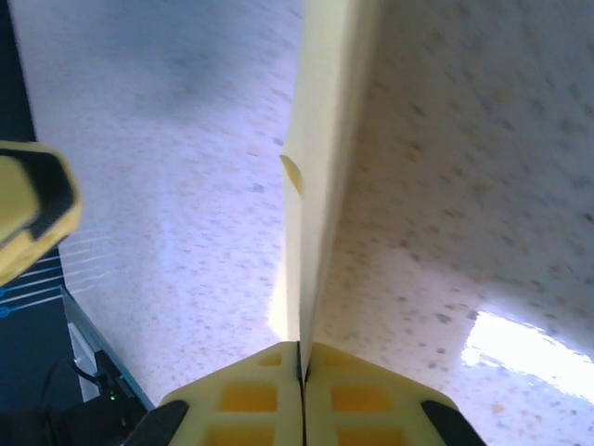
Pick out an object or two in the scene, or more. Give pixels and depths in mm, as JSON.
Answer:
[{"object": "paper", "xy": [320, 139], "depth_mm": 136}]

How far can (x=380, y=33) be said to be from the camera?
0.11 m

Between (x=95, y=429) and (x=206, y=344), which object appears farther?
(x=95, y=429)

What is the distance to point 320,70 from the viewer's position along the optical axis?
130mm

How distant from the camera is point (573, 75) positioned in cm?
8.0

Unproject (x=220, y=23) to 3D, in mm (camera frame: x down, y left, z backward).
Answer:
(-94, 36, -167)

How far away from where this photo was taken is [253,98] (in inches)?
6.32

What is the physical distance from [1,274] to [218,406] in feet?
0.33

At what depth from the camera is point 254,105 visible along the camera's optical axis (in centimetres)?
16.1

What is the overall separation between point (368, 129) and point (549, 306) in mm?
73

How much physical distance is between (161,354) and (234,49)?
269 millimetres

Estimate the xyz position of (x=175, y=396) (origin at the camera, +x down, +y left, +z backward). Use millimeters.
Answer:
(30, 22, -64)

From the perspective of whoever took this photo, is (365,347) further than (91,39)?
No

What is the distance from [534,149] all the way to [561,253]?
0.087ft

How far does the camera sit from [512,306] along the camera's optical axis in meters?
0.10

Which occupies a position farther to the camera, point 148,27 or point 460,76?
point 148,27

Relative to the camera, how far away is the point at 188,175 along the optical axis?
8.56 inches

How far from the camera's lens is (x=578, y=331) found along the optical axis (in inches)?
3.53
